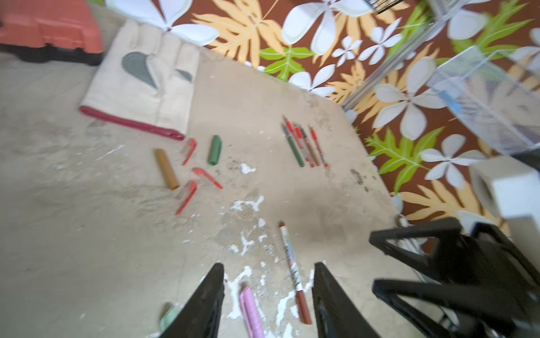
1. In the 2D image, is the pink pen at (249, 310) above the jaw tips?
No
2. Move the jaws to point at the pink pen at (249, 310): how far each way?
2.4 cm left, then 17.3 cm down
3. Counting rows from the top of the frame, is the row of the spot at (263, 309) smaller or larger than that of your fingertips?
Larger
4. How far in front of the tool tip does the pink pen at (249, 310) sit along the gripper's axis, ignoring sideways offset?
About 7.6 cm
